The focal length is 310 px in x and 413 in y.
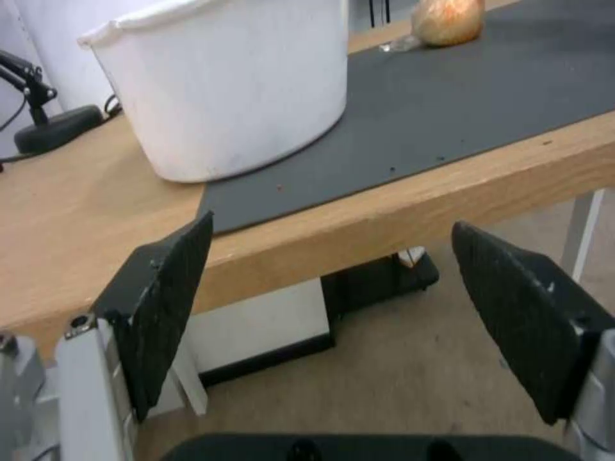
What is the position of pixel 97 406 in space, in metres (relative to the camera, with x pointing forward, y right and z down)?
(0.060, -0.041, 0.026)

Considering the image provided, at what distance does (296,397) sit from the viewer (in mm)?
1050

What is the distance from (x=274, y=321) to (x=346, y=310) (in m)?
0.295

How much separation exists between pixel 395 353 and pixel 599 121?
0.975 m

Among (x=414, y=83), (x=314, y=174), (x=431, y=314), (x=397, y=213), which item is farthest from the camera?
(x=431, y=314)

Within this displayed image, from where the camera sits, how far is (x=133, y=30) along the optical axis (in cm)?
18.7

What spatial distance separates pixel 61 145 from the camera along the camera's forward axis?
536 millimetres

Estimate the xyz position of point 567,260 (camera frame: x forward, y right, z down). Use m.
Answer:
(1.035, 0.868, 0.073)

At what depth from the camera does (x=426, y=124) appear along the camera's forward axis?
23.7 centimetres

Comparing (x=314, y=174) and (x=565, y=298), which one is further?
(x=314, y=174)

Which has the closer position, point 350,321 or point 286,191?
point 286,191

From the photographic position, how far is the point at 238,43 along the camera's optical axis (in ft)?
0.638

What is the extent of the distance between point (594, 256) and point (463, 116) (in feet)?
4.401

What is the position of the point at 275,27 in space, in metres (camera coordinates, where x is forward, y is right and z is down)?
(0.199, -0.021, -0.098)

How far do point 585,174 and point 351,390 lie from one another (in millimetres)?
942

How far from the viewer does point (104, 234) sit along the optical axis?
0.762 ft

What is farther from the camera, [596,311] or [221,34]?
[221,34]

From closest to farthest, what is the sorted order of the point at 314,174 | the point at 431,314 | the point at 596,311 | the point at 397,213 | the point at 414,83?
the point at 596,311 < the point at 397,213 < the point at 314,174 < the point at 414,83 < the point at 431,314

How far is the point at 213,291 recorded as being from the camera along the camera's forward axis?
0.186 metres

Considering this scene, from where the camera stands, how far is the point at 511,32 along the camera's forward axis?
0.383 metres

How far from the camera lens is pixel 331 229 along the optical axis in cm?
17.7

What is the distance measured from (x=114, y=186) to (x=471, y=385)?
1021 millimetres

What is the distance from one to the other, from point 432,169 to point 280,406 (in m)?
0.982
